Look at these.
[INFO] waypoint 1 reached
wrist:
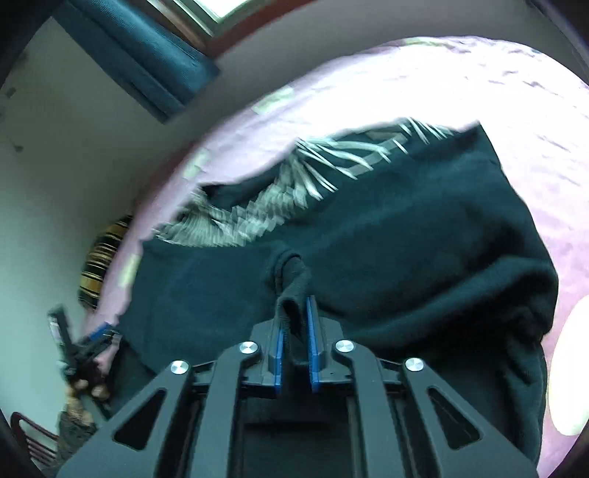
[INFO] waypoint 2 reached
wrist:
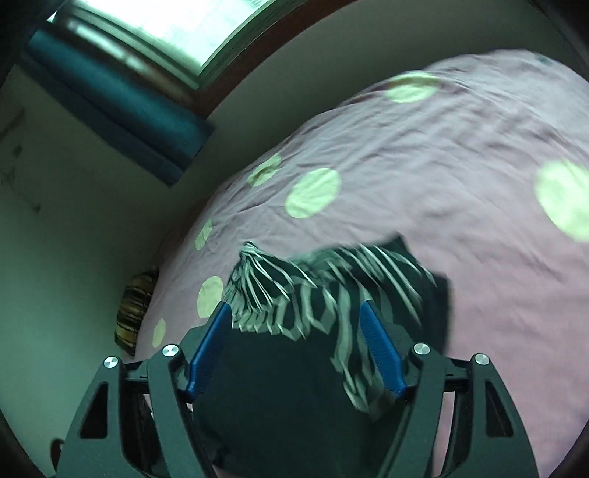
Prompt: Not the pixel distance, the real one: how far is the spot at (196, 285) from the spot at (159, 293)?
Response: Roughly 33.0 centimetres.

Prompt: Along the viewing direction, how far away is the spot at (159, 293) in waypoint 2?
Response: Roughly 72.3 centimetres.

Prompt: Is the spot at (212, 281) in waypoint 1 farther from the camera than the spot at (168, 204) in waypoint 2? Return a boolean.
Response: False

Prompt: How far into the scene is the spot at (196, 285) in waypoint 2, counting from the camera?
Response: Roughly 52.9 centimetres.

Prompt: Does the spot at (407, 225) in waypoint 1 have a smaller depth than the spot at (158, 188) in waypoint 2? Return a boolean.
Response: True

